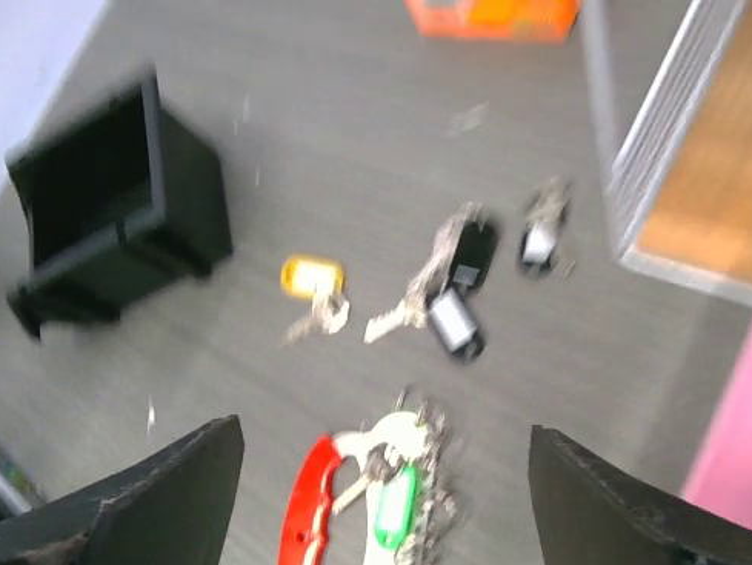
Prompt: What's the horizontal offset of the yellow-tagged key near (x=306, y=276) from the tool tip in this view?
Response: 54mm left

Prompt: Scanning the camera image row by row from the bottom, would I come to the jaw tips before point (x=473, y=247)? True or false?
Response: True

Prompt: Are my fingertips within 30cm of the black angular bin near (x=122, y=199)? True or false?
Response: False

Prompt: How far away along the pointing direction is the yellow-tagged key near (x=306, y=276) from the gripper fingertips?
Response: 215mm

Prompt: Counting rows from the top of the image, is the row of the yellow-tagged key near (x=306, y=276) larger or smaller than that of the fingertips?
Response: Smaller

